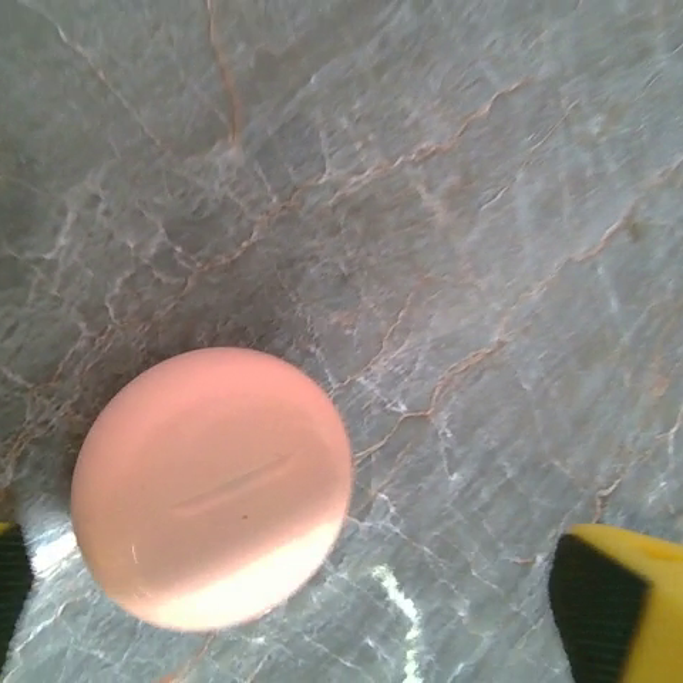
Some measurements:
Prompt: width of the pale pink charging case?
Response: 4.7 centimeters

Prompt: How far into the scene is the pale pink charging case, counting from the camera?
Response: 8.7 centimeters

